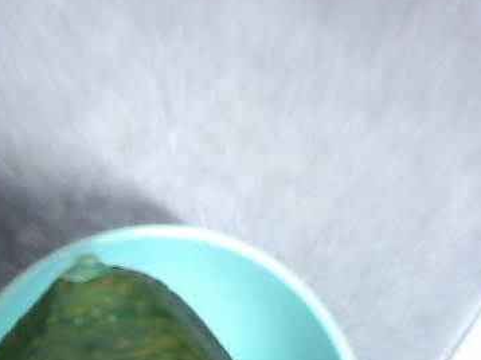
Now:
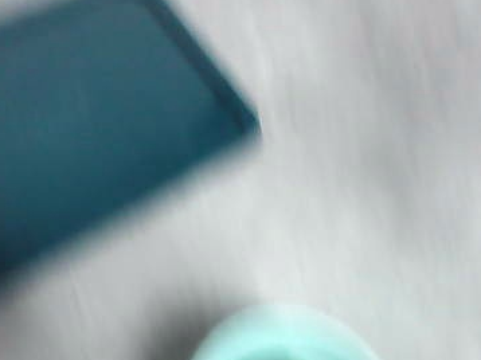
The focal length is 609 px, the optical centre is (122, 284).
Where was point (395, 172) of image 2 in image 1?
out of view
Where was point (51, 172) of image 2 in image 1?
out of view
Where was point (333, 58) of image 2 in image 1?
out of view
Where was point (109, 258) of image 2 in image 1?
out of view
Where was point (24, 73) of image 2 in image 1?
out of view
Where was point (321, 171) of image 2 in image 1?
out of view
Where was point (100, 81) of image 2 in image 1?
out of view
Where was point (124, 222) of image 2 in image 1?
out of view
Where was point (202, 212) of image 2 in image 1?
out of view
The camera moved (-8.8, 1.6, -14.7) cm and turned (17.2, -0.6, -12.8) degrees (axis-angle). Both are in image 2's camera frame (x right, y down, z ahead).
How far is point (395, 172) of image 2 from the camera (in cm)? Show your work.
Match in image 1: out of view, so can't triangulate
Estimated depth ≈ 44.4 cm
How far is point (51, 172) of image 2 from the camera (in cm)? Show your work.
Match in image 1: out of view, so can't triangulate
Estimated depth ≈ 36.6 cm
